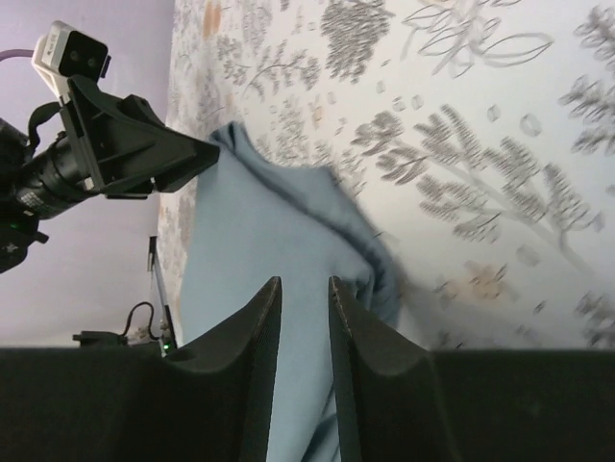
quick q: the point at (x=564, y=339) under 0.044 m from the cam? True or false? False.
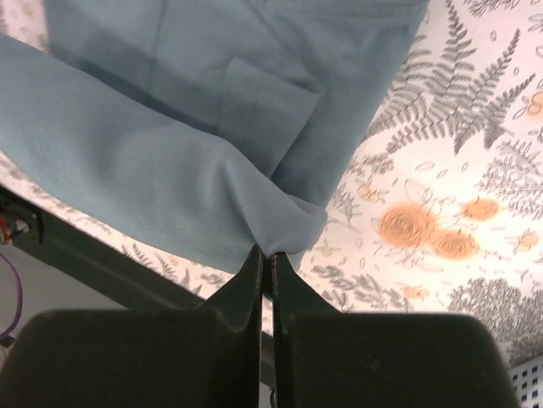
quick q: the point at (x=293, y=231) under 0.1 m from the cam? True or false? False.
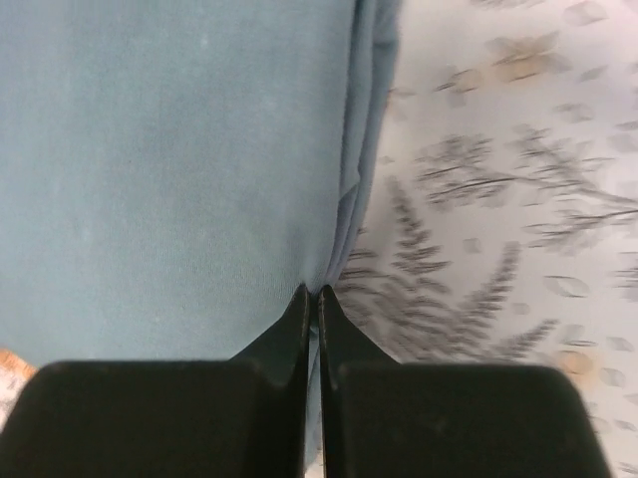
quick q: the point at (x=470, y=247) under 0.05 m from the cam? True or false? False.
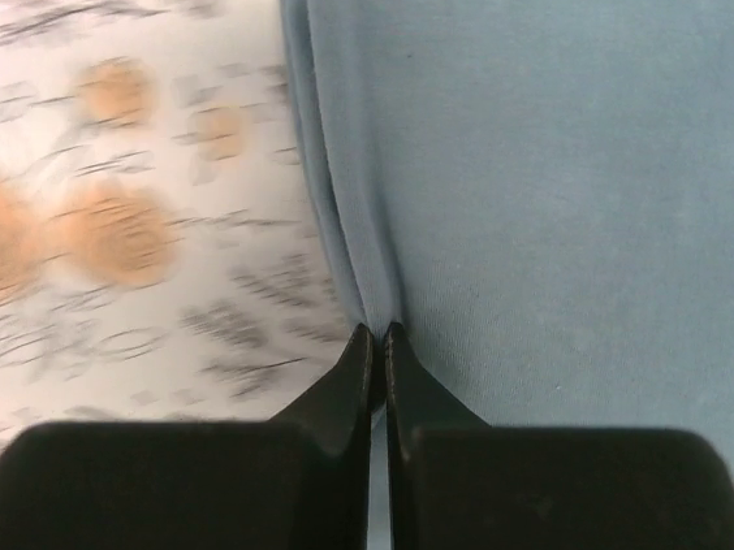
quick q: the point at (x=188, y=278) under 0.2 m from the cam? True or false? True.
